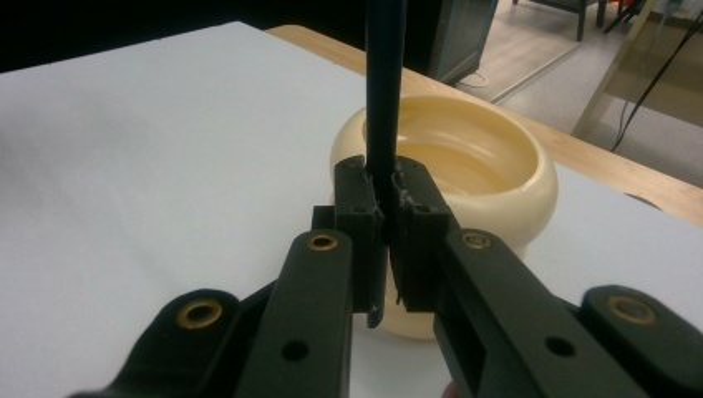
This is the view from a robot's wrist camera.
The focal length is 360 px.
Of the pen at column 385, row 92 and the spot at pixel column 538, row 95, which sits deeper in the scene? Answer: The spot at pixel column 538, row 95.
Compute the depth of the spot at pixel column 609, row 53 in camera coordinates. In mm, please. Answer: Approx. 2584 millimetres.
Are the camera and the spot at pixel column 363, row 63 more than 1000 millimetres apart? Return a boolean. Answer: False
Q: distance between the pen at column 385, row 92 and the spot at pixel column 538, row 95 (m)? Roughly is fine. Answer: Approx. 2.29 metres.
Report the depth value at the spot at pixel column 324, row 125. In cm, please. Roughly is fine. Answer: Approx. 35 centimetres.
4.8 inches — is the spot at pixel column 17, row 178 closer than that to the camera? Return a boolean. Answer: False
